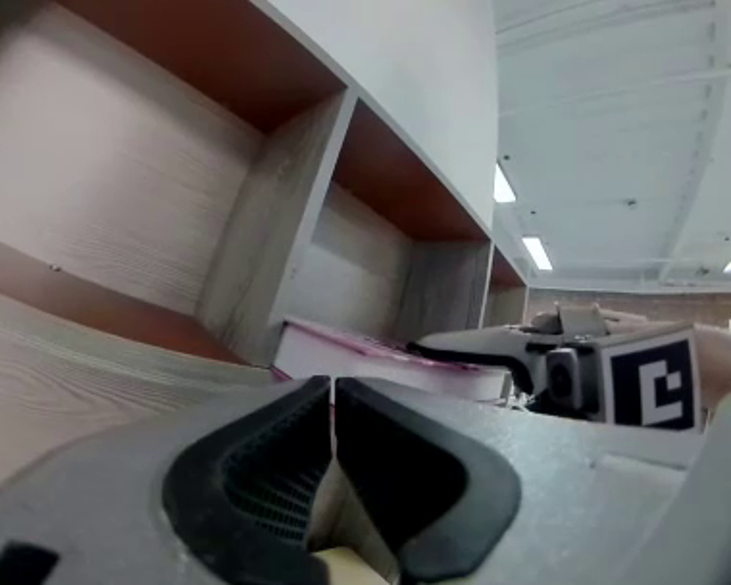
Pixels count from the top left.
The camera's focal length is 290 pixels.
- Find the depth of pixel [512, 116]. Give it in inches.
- 76.0 in
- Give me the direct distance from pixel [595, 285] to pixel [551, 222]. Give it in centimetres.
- 156.6 cm
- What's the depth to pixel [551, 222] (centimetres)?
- 329.7 cm
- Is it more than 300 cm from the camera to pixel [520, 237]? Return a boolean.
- True
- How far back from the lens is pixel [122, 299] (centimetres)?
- 17.7 cm
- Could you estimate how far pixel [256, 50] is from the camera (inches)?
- 6.3 in
